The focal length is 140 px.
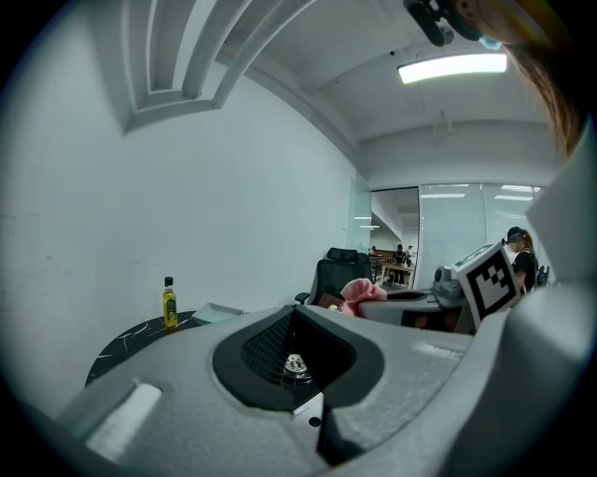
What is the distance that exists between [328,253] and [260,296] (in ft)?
2.975

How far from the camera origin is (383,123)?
202.1 centimetres

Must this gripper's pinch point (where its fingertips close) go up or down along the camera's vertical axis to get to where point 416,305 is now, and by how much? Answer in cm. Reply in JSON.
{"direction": "down", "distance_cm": 2.4}

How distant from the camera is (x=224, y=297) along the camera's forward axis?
893 millimetres

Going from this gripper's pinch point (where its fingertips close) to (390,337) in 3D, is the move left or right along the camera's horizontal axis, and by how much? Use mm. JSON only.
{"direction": "right", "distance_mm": 42}

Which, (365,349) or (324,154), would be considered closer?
(365,349)

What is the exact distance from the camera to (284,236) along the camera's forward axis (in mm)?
1227

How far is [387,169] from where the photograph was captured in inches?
92.57

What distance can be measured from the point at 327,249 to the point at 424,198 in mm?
2015

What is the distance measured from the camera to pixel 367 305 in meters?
0.157

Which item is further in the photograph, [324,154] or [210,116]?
[324,154]

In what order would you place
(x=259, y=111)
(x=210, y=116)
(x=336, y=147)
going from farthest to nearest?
1. (x=336, y=147)
2. (x=259, y=111)
3. (x=210, y=116)

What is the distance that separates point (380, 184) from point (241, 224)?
2.729 metres

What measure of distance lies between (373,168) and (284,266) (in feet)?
9.046

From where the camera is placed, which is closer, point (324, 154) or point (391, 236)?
point (324, 154)

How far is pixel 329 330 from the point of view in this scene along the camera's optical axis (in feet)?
0.229

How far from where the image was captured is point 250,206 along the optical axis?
3.286 ft

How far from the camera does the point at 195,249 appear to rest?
765 millimetres

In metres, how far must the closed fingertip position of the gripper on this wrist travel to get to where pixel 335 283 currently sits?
1.484

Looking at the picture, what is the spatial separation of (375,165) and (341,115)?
1209 mm

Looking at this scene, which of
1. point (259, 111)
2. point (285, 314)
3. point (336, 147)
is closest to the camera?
point (285, 314)

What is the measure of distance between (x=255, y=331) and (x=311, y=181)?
1.519 meters

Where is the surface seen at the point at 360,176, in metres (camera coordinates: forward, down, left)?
(2.285, -1.089, -1.169)

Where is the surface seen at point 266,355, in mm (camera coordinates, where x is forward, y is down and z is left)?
(70, 73, 18)

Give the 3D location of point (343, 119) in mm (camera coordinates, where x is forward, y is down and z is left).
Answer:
(2173, -2269, -933)

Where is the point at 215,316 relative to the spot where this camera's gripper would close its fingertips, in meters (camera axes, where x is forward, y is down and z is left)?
(0.478, 0.339, 0.399)

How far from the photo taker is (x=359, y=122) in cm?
219.3
